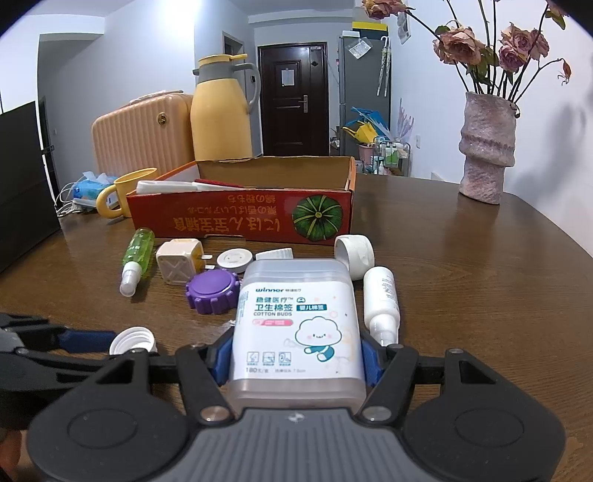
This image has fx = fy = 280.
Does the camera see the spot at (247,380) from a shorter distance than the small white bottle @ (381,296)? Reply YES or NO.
YES.
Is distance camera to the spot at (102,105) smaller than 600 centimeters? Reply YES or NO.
YES.
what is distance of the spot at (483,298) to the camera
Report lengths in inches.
9 inches or so.
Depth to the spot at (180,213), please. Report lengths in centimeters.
Close to 34 centimeters.
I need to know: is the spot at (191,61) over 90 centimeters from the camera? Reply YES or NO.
YES.
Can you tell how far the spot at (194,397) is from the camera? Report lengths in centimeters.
Close to 7 centimeters.
